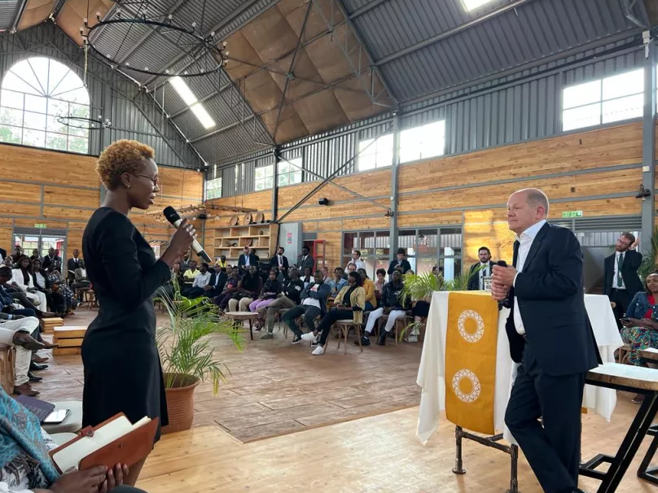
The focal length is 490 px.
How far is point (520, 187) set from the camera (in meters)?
8.62

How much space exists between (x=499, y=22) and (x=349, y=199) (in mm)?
5183

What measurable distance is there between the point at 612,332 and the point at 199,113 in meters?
14.8

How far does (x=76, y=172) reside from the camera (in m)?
14.9

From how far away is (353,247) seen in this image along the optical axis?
12.1m

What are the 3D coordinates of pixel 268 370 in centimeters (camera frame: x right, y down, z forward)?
(-67, 136, 537)

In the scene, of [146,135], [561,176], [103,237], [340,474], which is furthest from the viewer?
[146,135]

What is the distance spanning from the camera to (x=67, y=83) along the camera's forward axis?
14782 mm

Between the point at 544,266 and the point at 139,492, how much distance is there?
170 cm

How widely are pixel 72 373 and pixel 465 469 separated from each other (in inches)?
164

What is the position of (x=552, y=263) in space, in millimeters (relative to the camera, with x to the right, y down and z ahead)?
(923, 69, 2023)

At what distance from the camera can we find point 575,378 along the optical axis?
79.3 inches

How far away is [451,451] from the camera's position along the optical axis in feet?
9.78

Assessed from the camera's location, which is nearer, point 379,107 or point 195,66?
point 379,107

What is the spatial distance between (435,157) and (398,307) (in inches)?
156

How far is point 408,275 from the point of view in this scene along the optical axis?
20.5ft

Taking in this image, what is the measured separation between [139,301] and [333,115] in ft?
38.0

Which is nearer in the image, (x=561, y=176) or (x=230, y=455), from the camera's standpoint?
(x=230, y=455)

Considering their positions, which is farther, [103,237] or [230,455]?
[230,455]

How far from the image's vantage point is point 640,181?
720 cm

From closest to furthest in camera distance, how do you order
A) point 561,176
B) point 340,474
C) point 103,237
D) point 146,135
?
point 103,237 < point 340,474 < point 561,176 < point 146,135

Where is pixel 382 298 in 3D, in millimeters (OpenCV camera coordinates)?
(868, 842, 7969)

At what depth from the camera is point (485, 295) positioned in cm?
274
